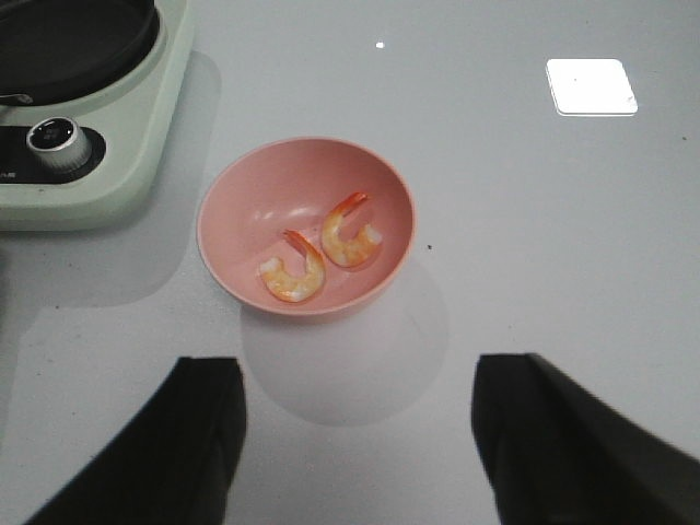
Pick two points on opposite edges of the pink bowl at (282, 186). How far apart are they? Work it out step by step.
Real span ≈ 13.1 cm
Opposite edges: (201, 207), (410, 245)
Span in pixels = sqrt((410 - 201)^2 + (245 - 207)^2) = 212 px
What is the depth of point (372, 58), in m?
0.502
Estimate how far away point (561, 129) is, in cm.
44.9
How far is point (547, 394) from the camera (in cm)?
9.7
